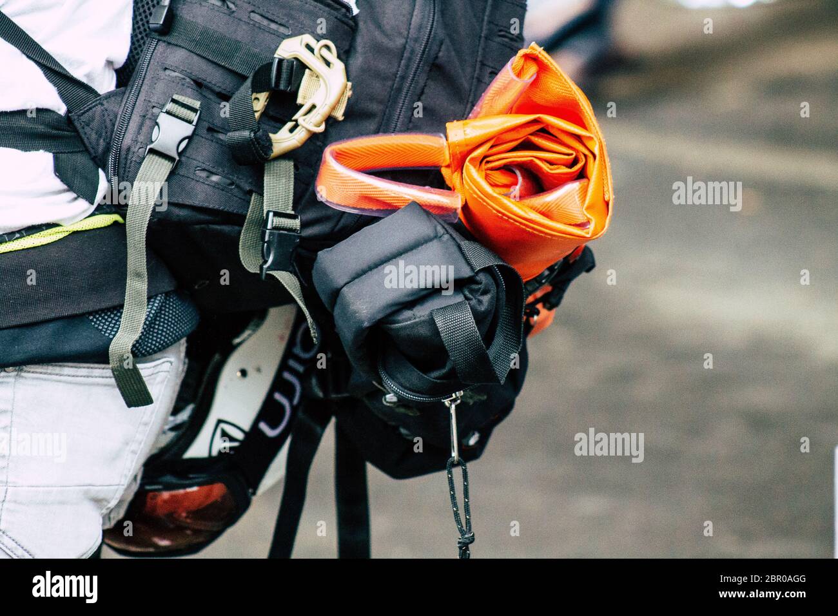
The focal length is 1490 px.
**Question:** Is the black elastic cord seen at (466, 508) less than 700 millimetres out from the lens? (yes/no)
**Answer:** no

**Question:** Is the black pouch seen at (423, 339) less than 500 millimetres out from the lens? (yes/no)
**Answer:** no

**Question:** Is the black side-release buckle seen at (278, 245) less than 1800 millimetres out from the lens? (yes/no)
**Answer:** yes

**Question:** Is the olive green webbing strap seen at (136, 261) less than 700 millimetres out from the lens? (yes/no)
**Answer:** no

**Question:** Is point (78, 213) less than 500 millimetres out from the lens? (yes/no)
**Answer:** no

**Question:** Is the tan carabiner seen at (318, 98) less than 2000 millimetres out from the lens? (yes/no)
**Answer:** yes

